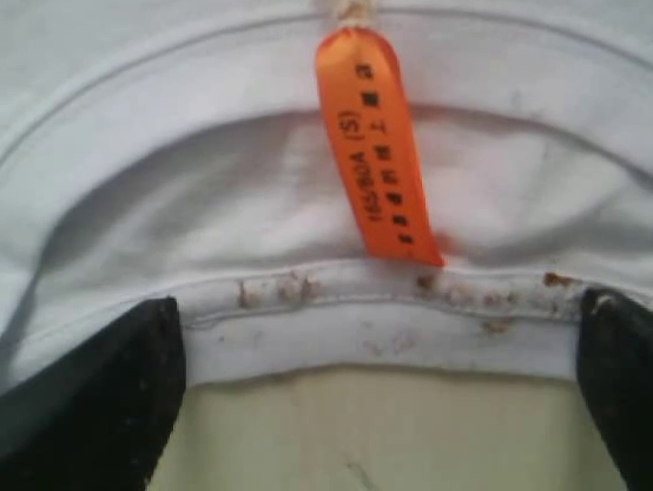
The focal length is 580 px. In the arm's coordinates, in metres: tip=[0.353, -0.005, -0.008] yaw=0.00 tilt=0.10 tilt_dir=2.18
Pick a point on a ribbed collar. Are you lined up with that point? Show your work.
Ribbed collar: at (387, 332)
Spot straight below the gripper: (381, 324)
Offset right in the picture: about 0.001 m
Offset up in the picture: about -0.002 m
Picture right, in the arm's axes = (cos(yaw), sin(yaw)) = (cos(0.00), sin(0.00)) = (1.000, 0.000)
Picture up, in the arm's axes = (-sin(yaw), cos(yaw)) = (0.000, 1.000)
Move = offset right * picture right + offset up * picture up = 0.001 * (1.000, 0.000) + (-0.002) * (0.000, 1.000) = (0.001, -0.002) m
Target = tip + move = (0.353, -0.005) + (0.001, -0.002) = (0.354, -0.007) m
Distance to move = sqrt(0.001^2 + (-0.002)^2) = 0.002 m
Lined up (within 0.02 m)? 0.002 < 0.02, so yes
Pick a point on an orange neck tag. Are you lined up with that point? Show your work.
Orange neck tag: at (375, 150)
Spot straight below the gripper: (381, 324)
Offset right in the picture: about -0.001 m
Offset up in the picture: about 0.041 m
Picture right, in the arm's axes = (cos(yaw), sin(yaw)) = (cos(0.00), sin(0.00)) = (1.000, 0.000)
Picture up, in the arm's axes = (-sin(yaw), cos(yaw)) = (0.000, 1.000)
Move = offset right * picture right + offset up * picture up = -0.001 * (1.000, 0.000) + 0.041 * (0.000, 1.000) = (-0.001, 0.041) m
Target = tip + move = (0.353, -0.005) + (-0.001, 0.041) = (0.352, 0.036) m
Distance to move = sqrt((-0.001)^2 + 0.041^2) = 0.041 m
Lined up (within 0.02 m)? 0.041 >= 0.02, so no
